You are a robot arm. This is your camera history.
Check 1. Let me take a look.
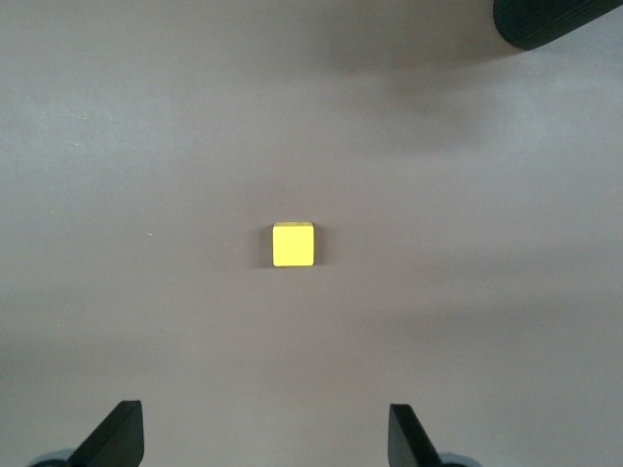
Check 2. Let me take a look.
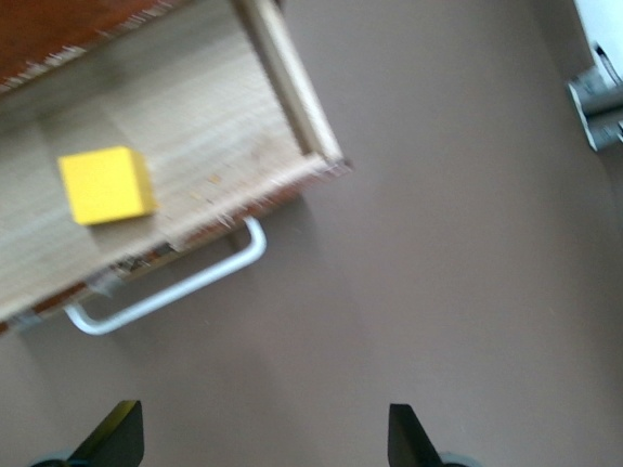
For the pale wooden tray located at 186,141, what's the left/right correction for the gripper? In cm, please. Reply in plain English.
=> Best guess: 8 centimeters left.
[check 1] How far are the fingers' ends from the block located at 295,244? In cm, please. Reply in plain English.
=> It measures 36 centimeters.
